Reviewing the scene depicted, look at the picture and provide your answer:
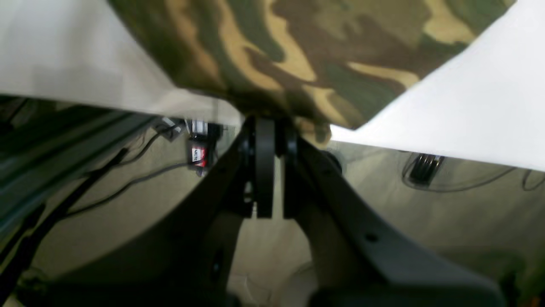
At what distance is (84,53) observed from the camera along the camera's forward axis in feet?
0.432

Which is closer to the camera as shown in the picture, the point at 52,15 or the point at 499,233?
the point at 52,15

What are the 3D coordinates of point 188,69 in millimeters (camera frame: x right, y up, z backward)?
(-49, 49, -136)

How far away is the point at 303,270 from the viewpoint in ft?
4.163

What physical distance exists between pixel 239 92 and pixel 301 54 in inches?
1.62

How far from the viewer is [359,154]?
0.947 meters

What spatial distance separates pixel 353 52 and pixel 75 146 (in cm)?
31.5

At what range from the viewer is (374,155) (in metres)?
0.951

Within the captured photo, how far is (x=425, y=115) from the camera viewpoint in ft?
0.495

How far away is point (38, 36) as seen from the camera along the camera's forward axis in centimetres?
12.7

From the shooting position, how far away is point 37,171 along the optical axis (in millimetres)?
232

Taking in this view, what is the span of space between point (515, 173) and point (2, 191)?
151.8 centimetres

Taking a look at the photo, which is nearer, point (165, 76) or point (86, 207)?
point (165, 76)

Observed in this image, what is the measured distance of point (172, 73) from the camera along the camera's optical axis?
137 millimetres

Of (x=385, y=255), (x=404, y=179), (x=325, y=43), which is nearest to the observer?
(x=385, y=255)

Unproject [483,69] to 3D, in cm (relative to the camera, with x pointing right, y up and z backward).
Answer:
(12.6, 5.0, -13.8)

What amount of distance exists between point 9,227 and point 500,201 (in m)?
1.561

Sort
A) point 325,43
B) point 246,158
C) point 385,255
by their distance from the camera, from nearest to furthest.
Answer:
point 385,255, point 246,158, point 325,43

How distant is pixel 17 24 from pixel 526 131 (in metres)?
0.321

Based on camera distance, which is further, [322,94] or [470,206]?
[470,206]

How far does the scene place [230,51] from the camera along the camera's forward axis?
0.128 meters

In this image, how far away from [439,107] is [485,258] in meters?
1.625

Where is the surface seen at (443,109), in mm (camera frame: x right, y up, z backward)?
(110, 28, -149)
